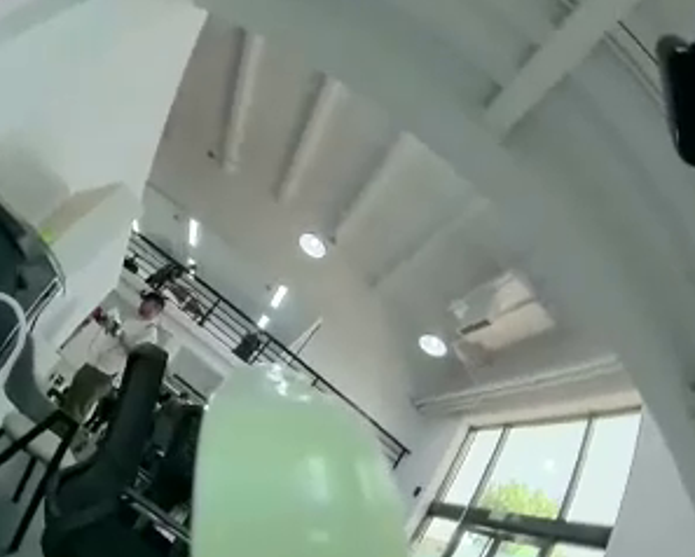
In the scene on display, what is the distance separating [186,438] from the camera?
3.909ft

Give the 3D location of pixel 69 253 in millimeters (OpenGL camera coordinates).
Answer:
(-1674, 253, -1784)

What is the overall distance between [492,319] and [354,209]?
2934 mm

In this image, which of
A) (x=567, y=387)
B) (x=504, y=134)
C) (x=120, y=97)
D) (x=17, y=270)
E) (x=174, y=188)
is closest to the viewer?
(x=17, y=270)

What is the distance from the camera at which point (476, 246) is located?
5840 millimetres

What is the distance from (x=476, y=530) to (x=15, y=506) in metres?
5.829

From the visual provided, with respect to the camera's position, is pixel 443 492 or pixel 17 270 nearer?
pixel 17 270

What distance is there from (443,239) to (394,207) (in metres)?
0.967

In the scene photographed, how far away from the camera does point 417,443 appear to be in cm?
704.4

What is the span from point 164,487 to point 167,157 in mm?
7327

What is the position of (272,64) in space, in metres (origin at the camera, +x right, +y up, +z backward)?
(-0.982, 3.433, -5.435)

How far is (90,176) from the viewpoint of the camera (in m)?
2.613

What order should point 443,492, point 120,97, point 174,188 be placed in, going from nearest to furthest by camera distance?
point 120,97
point 443,492
point 174,188

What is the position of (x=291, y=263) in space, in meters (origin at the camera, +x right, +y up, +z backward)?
(-1.098, 0.324, -7.180)

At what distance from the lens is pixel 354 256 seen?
7380mm

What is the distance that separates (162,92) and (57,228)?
5.643ft

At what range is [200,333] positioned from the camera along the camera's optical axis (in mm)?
5971

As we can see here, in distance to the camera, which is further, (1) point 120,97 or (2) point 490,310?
(2) point 490,310

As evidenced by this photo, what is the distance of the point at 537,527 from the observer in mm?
3865

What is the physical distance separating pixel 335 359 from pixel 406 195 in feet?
10.922

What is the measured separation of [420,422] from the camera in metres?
7.376

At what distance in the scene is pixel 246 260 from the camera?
6.897 metres

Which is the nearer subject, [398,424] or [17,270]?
[17,270]
